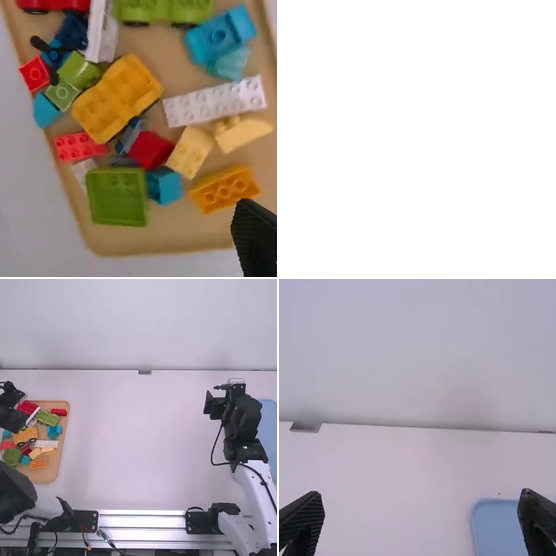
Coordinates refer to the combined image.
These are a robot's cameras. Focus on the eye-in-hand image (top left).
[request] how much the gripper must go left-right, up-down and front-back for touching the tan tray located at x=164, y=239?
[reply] Roughly 6.2 cm right, 21.4 cm down and 16.8 cm forward.
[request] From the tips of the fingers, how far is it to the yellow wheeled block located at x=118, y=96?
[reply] I'd put it at 20.9 cm.
